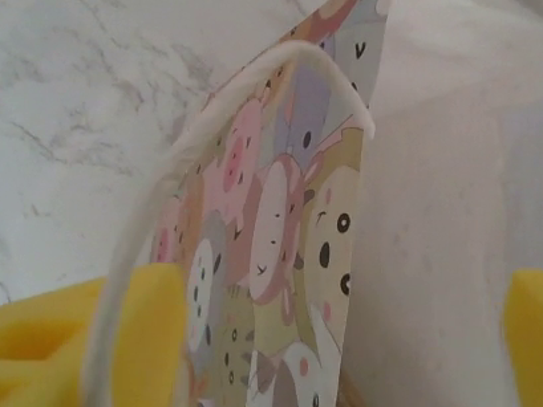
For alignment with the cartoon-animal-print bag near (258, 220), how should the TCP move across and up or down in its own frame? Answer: left 3.4 cm, then down 5.3 cm
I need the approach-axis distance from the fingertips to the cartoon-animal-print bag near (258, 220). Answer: 8.7 cm
